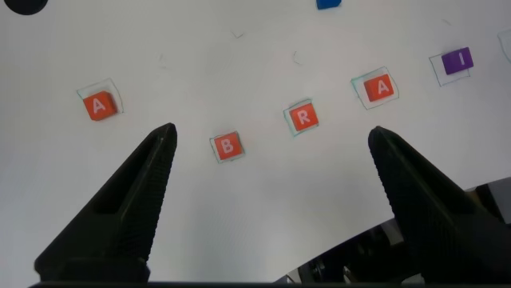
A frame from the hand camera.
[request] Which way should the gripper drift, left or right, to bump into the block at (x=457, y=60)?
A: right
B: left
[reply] A
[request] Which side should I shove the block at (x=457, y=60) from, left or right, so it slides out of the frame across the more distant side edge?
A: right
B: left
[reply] A
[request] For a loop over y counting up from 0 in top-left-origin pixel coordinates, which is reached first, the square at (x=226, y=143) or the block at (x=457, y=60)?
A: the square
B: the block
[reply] B
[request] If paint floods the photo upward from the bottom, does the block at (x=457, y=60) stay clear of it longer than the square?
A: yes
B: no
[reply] A
